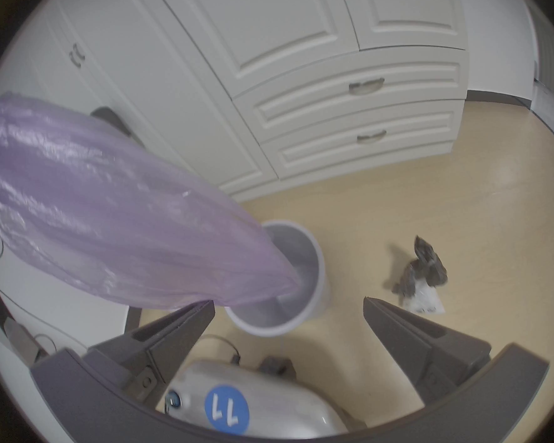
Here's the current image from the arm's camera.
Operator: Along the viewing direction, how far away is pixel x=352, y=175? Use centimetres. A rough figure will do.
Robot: 64 cm
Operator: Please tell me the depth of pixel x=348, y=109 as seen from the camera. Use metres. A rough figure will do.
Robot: 0.42 m
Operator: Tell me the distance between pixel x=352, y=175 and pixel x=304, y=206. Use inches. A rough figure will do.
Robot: 10 in
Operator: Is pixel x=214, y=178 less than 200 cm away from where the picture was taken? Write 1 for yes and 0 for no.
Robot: 1
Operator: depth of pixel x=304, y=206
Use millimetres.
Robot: 664 mm
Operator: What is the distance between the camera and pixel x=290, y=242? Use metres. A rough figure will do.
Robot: 0.40 m
